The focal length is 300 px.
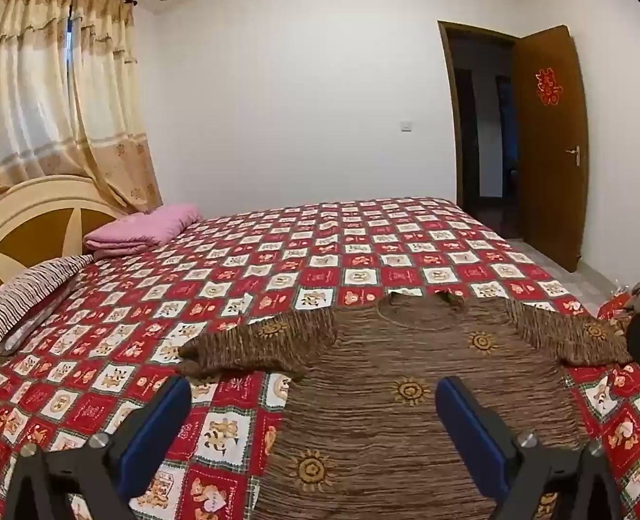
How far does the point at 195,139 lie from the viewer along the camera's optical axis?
2085 mm

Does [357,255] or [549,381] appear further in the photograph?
[357,255]

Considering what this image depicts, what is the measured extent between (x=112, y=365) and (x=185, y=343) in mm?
162

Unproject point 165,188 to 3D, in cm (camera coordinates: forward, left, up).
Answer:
(208.9, 123.3, 60.8)

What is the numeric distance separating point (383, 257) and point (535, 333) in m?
0.418

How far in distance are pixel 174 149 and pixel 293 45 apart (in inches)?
49.98

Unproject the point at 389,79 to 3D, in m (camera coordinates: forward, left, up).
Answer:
(1.988, -0.557, 1.463)

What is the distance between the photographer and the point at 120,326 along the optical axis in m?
0.543

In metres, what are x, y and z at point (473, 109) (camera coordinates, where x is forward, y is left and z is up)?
(3.189, -2.049, 2.091)

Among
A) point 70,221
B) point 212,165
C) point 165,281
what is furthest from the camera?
point 212,165

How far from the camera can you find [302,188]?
231.4 centimetres

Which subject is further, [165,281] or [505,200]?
[505,200]

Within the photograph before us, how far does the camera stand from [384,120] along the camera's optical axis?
6.976 feet

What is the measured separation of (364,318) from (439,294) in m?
0.158

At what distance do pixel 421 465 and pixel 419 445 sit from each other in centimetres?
2.6

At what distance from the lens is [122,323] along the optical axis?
56.1cm

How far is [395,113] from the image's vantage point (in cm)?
210.3

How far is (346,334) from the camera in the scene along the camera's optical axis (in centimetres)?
44.4

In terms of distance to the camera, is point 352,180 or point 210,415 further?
point 352,180

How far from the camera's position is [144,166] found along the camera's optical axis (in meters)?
1.749

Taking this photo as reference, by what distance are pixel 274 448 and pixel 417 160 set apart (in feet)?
7.888

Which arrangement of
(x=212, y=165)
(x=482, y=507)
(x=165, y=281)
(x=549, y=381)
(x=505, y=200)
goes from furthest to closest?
(x=505, y=200) > (x=212, y=165) > (x=165, y=281) > (x=549, y=381) > (x=482, y=507)

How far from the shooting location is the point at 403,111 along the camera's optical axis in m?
2.095
